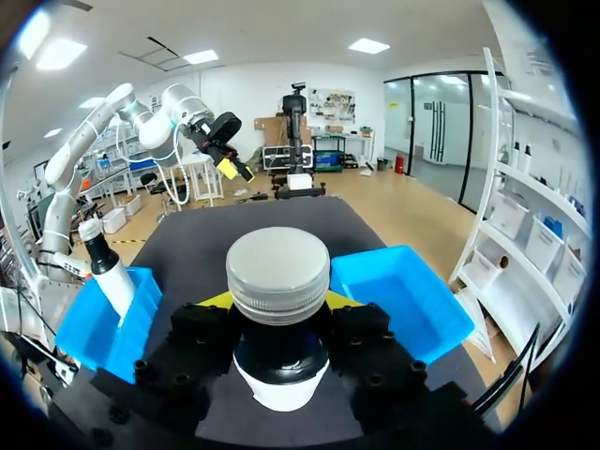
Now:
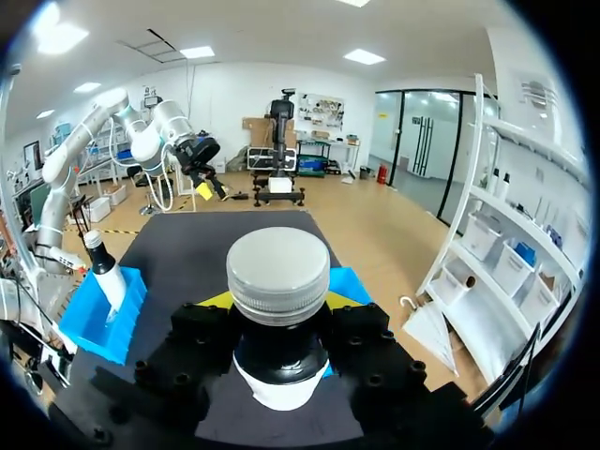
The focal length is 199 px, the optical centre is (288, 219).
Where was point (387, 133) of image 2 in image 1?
[400, 122]
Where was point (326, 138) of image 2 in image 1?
[340, 132]
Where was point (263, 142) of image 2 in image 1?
[278, 140]
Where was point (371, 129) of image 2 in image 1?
[384, 120]
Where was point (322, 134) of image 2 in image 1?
[336, 128]
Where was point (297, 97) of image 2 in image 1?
[307, 92]
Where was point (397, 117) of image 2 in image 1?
[409, 105]
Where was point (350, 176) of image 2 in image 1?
[368, 168]
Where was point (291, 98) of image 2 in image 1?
[302, 93]
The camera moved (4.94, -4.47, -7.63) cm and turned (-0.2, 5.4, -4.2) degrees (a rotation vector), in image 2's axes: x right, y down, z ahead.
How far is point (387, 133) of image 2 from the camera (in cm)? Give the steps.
In image 1: (400, 122)
Lens distortion: too large to triangulate
Depth ≈ 399.2 cm
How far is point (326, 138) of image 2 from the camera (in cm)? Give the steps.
In image 1: (340, 132)
Lens distortion: too large to triangulate
Depth ≈ 438.4 cm
